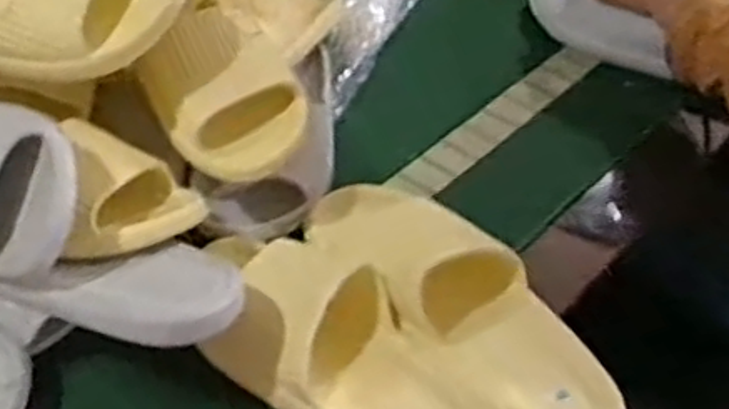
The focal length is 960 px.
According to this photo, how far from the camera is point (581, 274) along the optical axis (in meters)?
0.82

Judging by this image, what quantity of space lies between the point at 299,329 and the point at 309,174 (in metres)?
0.18

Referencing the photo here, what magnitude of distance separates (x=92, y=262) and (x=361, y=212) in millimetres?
223

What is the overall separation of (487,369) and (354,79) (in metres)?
0.37

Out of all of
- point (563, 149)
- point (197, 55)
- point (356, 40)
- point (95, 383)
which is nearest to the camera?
point (95, 383)

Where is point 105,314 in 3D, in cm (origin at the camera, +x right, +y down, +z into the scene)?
(-16.5, 7.0, 59.9)

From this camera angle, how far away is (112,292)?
1.995 feet

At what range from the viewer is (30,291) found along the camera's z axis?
0.61 meters

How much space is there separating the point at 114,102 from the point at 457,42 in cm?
45.3

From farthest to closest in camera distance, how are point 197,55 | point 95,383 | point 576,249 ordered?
1. point 576,249
2. point 197,55
3. point 95,383

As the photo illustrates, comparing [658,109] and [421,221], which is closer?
[421,221]

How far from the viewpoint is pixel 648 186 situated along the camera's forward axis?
3.406 ft

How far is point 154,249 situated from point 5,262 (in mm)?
97

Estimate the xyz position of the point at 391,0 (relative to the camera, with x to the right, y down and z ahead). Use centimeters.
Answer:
(2.7, -21.7, 104.1)

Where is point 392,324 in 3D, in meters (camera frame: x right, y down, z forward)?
(0.019, 0.084, 0.677)

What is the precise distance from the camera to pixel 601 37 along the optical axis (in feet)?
3.28

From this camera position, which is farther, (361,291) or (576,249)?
(576,249)

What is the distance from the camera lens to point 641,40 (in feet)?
3.17

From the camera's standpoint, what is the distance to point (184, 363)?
661 mm

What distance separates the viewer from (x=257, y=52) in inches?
27.88

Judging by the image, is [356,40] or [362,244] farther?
[356,40]

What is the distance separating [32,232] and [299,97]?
227mm

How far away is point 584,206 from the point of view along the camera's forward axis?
85.8cm
